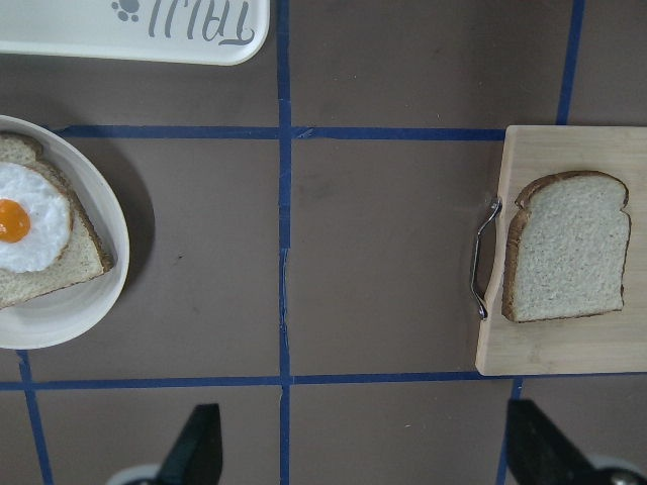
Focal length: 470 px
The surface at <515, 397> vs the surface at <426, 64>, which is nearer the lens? surface at <426, 64>
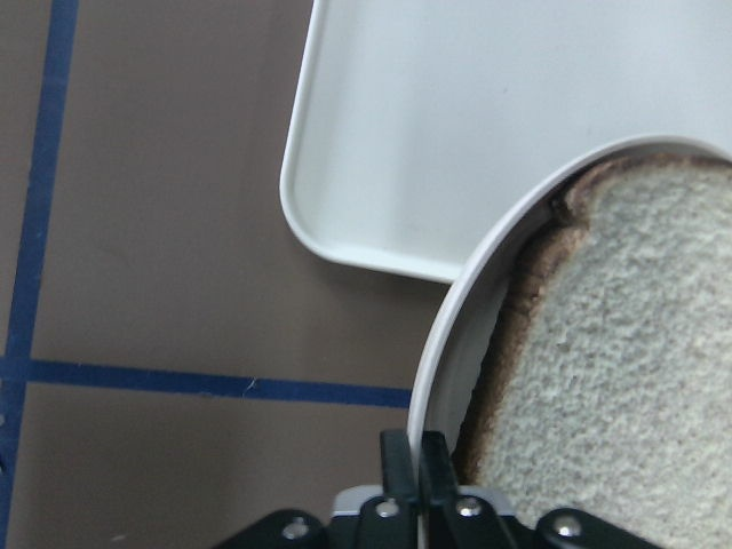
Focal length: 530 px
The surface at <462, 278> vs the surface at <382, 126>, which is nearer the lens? surface at <462, 278>
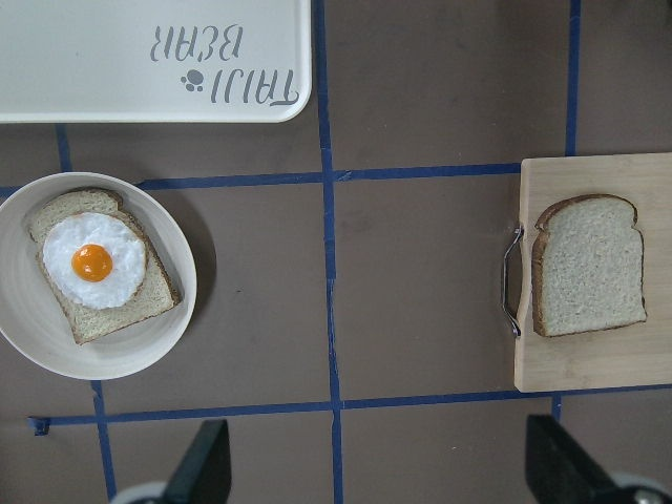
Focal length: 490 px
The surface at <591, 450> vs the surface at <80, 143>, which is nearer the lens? surface at <80, 143>
